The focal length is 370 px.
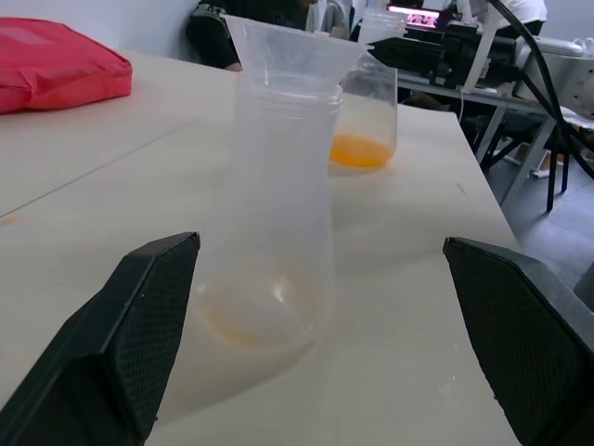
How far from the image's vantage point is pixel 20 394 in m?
0.052

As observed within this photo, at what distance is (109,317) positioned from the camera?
0.197 feet

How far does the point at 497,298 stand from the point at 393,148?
398 millimetres

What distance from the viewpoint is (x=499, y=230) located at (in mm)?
372

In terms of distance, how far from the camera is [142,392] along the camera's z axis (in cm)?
6.5

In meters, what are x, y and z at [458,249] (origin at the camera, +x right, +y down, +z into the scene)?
(0.043, 0.007, 0.097)

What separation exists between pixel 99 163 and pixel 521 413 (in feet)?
1.280

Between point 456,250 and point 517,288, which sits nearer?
point 517,288

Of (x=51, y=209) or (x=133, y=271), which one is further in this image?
(x=51, y=209)

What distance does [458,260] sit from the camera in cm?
9.7

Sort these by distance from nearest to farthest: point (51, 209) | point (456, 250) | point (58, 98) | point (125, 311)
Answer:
point (125, 311)
point (456, 250)
point (51, 209)
point (58, 98)

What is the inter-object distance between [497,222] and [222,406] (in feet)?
1.112

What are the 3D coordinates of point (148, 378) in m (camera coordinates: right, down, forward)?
(-0.027, 0.029, 0.067)

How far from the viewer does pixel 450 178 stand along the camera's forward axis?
18.35 inches

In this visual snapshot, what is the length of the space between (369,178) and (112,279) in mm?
381

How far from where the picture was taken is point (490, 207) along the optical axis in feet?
1.357

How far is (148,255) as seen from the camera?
7.6 centimetres
